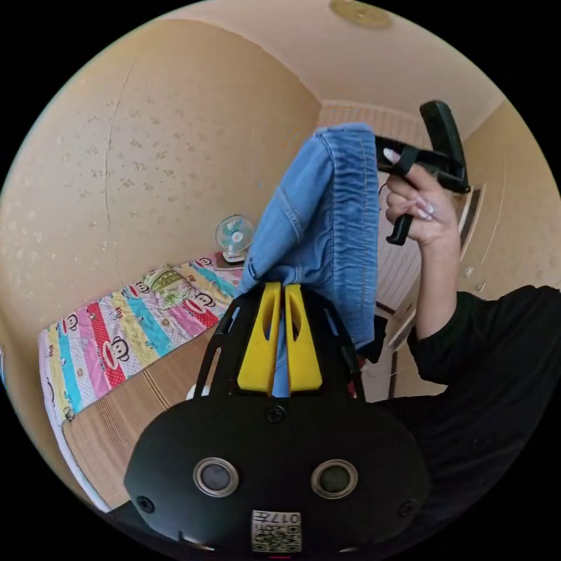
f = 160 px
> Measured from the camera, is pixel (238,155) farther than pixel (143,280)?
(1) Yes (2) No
(1) Yes
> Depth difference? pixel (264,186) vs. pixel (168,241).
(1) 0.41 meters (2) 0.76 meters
(2) 0.76 meters
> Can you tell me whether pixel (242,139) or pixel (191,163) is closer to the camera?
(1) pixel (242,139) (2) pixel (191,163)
(2) pixel (191,163)
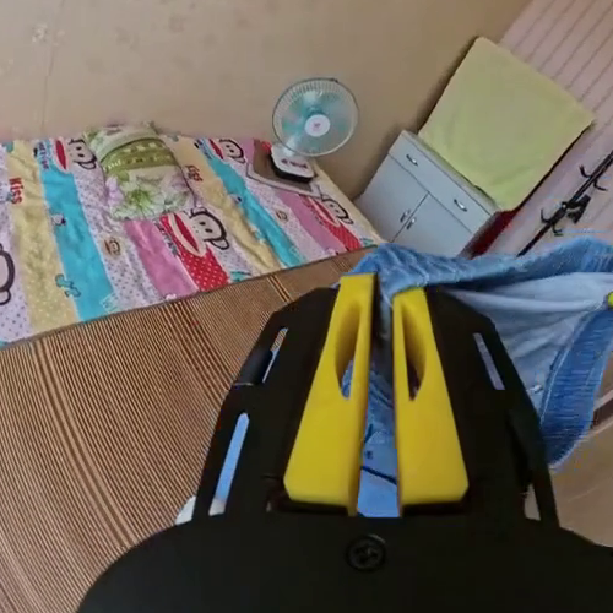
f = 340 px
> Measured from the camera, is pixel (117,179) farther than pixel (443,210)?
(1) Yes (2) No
(2) No
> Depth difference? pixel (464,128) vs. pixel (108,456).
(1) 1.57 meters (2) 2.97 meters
(1) 1.57 meters
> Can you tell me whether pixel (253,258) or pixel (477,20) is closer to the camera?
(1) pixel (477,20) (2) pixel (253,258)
(2) pixel (253,258)
